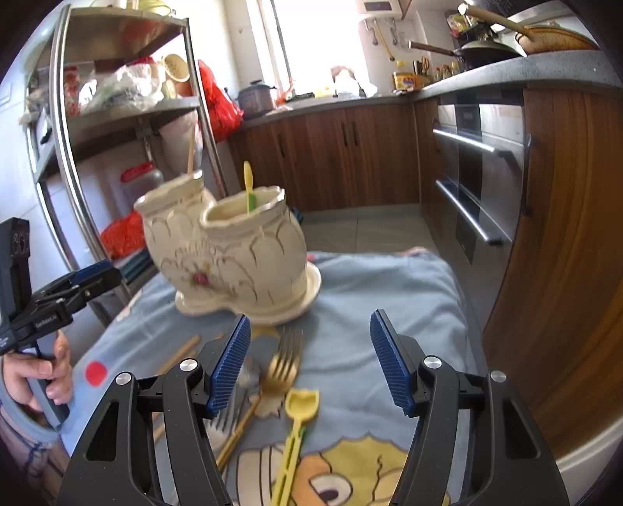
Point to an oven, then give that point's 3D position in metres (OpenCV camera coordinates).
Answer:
(478, 166), at (0.457, -0.249, 0.506)

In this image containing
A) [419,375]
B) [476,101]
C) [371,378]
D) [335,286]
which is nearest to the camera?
[419,375]

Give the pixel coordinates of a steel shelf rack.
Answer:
(117, 128)

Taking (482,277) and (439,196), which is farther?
(439,196)

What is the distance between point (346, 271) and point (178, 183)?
0.20 meters

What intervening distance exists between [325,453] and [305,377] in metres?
0.07

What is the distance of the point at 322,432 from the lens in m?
0.13

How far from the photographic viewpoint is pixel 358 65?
140.8 cm

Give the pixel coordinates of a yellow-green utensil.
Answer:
(249,187)

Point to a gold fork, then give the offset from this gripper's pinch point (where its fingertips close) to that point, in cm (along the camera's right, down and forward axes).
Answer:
[282,366], offset (-2.6, 5.4, 5.7)

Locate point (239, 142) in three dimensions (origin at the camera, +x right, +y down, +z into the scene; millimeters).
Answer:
(-482, -771, 1422)

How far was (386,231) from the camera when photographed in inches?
54.63

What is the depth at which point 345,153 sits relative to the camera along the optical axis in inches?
53.14

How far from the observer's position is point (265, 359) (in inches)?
7.79

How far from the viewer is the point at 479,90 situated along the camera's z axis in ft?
1.18

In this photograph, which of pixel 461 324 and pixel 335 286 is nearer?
pixel 461 324

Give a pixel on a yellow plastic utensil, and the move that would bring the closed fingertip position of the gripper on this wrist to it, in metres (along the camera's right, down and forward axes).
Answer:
(295,428), offset (-0.012, 0.081, 0.005)

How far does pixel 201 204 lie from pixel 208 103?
128.4cm

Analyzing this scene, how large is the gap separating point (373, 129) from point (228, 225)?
135.3cm

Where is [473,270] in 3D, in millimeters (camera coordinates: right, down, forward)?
(508, 40, 631)

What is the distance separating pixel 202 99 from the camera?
65.3 centimetres

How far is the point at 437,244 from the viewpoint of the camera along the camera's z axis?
3.665ft
